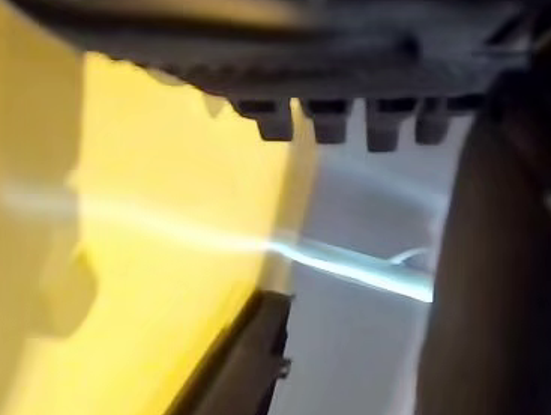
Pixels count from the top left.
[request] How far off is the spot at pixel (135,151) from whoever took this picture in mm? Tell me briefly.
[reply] The spot at pixel (135,151) sits about 163 mm away.
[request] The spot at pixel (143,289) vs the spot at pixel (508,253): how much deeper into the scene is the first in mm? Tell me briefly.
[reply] 140 mm, approximately.
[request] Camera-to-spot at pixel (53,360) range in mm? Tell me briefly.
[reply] The depth is 149 mm.
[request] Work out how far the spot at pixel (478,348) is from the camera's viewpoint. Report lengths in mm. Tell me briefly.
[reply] 60 mm or so.
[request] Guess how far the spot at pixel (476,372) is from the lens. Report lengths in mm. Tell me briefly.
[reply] It's 61 mm away.
